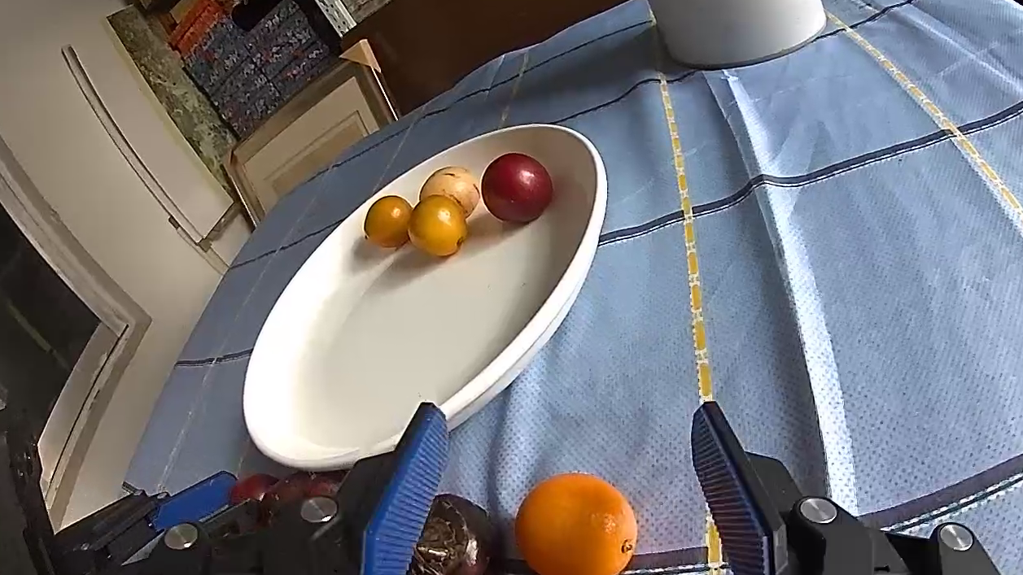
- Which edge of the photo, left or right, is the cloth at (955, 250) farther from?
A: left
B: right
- A
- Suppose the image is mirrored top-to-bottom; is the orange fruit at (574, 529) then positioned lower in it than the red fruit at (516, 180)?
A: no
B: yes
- A
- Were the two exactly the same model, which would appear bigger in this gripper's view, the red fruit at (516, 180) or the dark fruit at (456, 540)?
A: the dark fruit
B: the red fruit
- A
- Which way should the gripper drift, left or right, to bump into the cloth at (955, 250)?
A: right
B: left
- A
